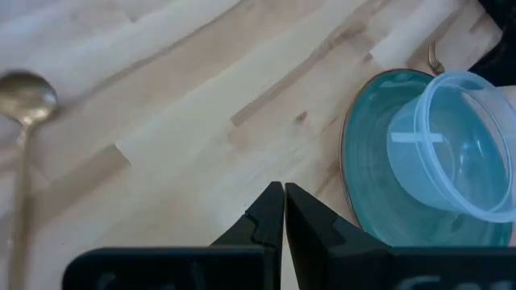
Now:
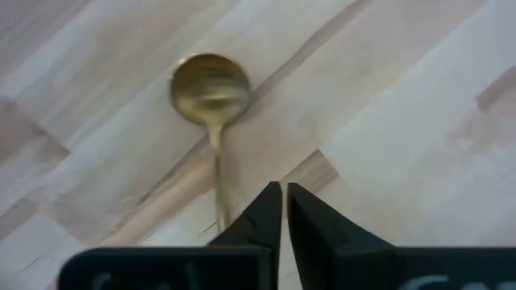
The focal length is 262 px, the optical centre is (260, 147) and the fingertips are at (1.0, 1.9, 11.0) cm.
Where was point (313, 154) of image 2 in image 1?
[108, 147]
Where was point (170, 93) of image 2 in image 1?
out of view
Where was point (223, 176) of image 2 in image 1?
[30, 160]
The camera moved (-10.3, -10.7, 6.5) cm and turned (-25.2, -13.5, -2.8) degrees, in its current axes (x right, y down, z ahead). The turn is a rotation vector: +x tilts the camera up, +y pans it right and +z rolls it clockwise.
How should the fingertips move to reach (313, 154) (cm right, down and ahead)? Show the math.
In image 1: (108, 147)
Lens distortion: small
With the camera's turn undone = (108, 147) rotated by (25.2, 13.5, 2.8) degrees = (175, 24)
Parallax in x = 175 − 313 = -138 px
Pixels from centre = 175 − 260 = -85 px
Depth = (focal length × move right − pixels from centre × move ahead) / parallax = (262 × (-10.3) − (-85) × 6.5) / (-138) = (-2698.6 − (-552.5)) / (-138) = -2146.1 / (-138) = 15.6 cm
Right of the camera = (x − centre x) × depth / focal length = (313 − 260) × 15.6 / 262 = 3.2 cm
Down from the camera = (y − centre y) × depth / focal length = (154 − 147) × 15.6 / 262 = 0.4 cm
Offset = (right, down, depth) − fingertips = (3.2, 0.4, 15.6) − (1.0, 1.9, 11.0) = (2.2, -1.5, 4.6) cm
Between the fingers? no
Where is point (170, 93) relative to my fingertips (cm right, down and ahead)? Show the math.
In image 1: out of view, so can't triangulate
Depth ≈ 12.6 cm
Right of the camera = (x − centre x) × depth / focal length = (170 − 260) × 12.6 / 262 = -4.3 cm
Down from the camera = (y − centre y) × depth / focal length = (93 − 147) × 12.6 / 262 = -2.6 cm
Offset = (right, down, depth) − fingertips = (-4.3, -2.6, 12.6) − (1.0, 1.9, 11.0) = (-5.3, -4.5, 1.6) cm
Between the fingers? no
